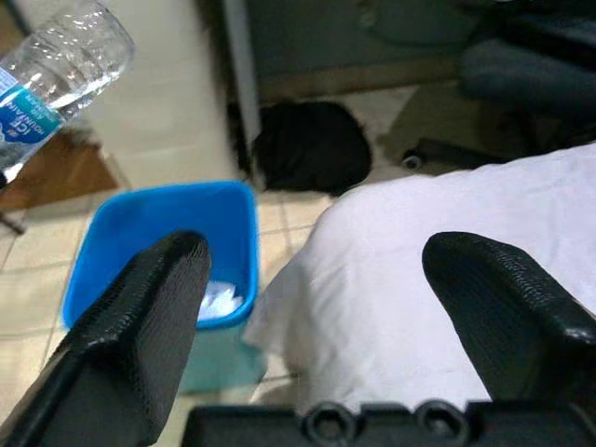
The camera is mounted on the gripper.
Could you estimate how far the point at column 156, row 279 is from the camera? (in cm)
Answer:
Its depth is about 7.0 cm.
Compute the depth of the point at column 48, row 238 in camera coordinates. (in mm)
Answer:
That's 1029 mm.
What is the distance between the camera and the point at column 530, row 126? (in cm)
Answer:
Its depth is about 89.9 cm.
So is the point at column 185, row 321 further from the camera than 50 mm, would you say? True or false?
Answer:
true
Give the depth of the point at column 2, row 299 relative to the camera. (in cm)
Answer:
The point at column 2, row 299 sits about 91.5 cm away.
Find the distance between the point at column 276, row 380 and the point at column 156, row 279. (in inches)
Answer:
Looks like 29.3 in.
